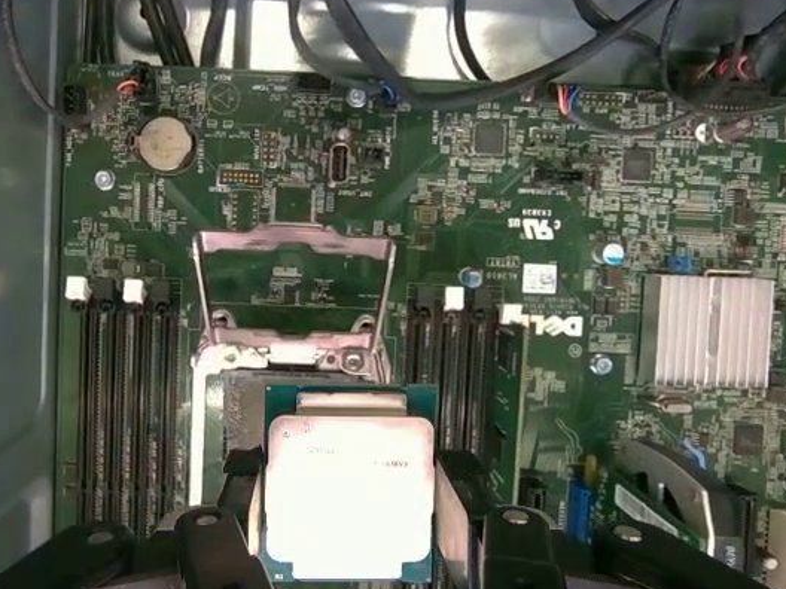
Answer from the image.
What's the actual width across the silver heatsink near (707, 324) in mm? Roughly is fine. 46
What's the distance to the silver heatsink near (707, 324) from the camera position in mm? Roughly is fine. 220
